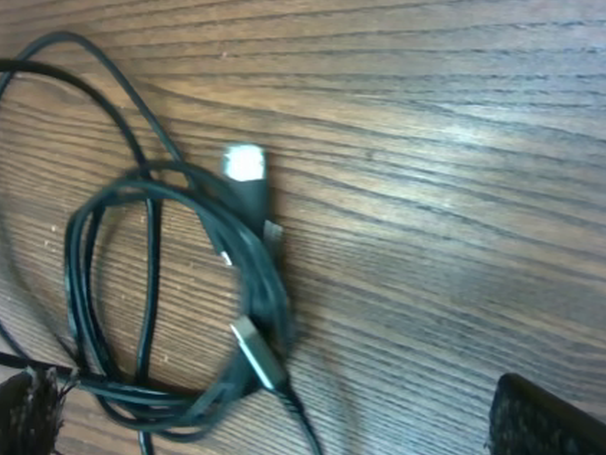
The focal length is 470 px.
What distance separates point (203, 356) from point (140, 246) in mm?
62

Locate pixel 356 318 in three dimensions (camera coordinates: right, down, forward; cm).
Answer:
(2.1, 3.7, 18.9)

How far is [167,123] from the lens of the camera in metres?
0.217

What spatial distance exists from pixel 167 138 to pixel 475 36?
0.136 meters

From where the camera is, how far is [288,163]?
195 mm

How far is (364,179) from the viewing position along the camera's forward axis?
18.2cm

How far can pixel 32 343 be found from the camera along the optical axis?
26.9cm

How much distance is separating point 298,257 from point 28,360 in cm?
18.8

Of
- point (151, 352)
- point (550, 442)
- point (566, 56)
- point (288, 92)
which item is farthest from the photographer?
point (151, 352)

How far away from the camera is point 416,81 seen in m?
0.172

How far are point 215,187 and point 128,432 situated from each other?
0.144 meters

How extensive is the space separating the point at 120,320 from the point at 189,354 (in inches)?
1.80

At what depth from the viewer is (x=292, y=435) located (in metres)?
0.205

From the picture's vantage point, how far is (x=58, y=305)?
0.257m

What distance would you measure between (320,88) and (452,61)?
0.050 meters

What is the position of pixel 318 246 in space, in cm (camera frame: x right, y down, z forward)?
(0.6, 0.8, 19.3)

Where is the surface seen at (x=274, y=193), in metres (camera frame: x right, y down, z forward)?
(-0.012, -0.014, 0.198)

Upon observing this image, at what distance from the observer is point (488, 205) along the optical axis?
6.53 inches

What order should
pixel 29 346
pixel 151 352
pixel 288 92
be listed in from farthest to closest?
pixel 29 346, pixel 151 352, pixel 288 92

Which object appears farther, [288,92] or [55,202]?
[55,202]

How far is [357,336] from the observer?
18.9 cm

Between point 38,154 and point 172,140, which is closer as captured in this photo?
point 172,140

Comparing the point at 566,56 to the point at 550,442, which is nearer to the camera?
the point at 550,442
